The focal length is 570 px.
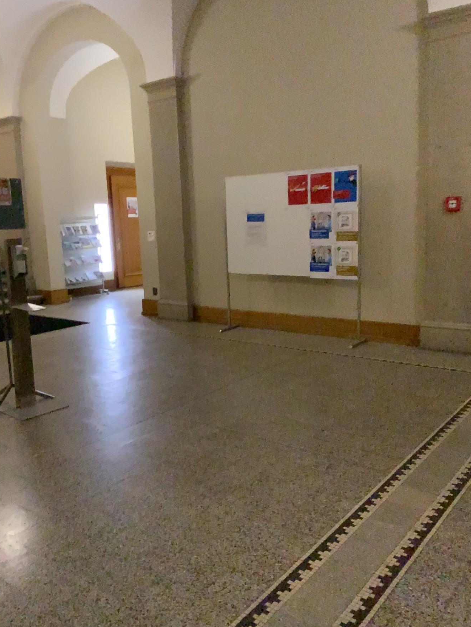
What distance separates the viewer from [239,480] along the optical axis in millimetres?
3146

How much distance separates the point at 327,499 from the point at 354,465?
0.44 m

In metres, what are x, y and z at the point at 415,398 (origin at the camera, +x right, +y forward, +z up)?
(1.36, 4.29, -0.64)

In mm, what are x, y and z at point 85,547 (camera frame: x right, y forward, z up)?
(-670, 2544, -1045)

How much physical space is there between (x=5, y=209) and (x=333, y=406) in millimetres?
2995

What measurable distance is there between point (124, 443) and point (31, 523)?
99cm

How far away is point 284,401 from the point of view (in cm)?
440

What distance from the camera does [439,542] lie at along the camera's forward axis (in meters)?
2.49

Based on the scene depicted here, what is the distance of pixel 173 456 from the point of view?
11.4 feet

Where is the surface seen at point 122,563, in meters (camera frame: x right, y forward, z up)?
(-0.48, 2.42, -1.06)

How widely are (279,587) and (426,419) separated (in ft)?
6.63

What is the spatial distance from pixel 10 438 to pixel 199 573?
2.07 m

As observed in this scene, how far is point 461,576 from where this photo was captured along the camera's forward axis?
2.27 metres

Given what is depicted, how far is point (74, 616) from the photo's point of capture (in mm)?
2114

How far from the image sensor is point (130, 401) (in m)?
4.52

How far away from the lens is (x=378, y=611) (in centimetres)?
209

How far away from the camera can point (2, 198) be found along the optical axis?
14.7 feet

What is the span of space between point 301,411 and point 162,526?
5.58 feet
